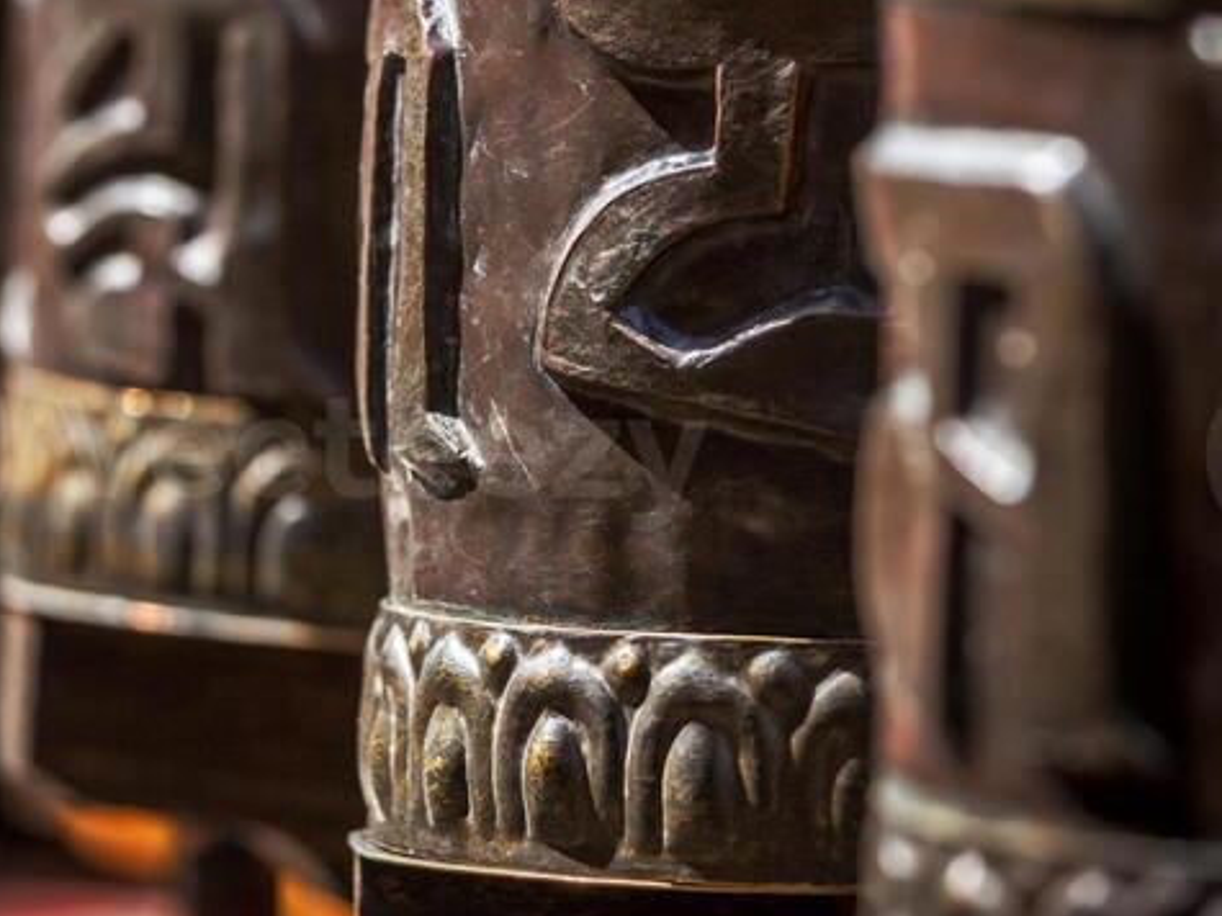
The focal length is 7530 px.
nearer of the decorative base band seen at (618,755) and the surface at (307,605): the decorative base band seen at (618,755)
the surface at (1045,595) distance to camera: 80.6 cm
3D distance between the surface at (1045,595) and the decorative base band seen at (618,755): 12.8 cm
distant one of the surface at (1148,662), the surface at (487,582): the surface at (487,582)
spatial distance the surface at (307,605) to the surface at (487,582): 13.1 cm
